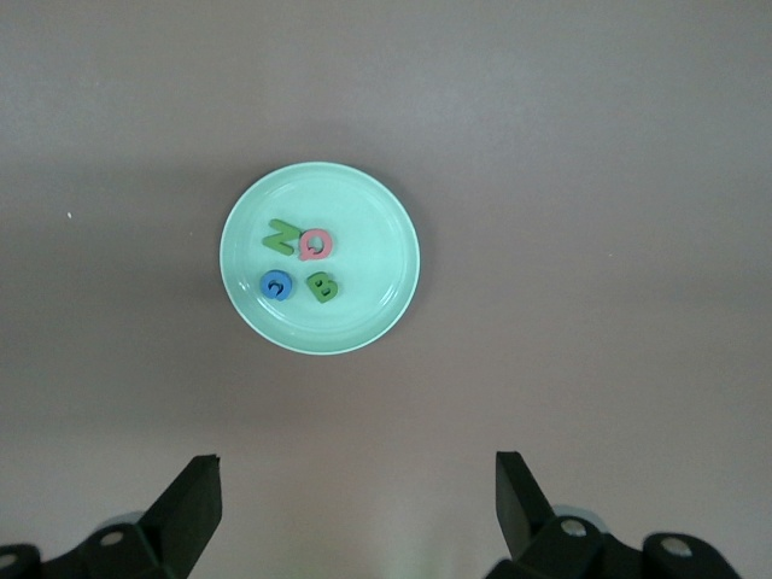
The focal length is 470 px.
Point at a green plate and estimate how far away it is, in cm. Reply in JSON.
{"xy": [350, 294], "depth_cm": 49.3}
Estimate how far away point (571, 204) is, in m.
0.478
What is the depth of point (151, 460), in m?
0.551
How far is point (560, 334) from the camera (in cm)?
52.2
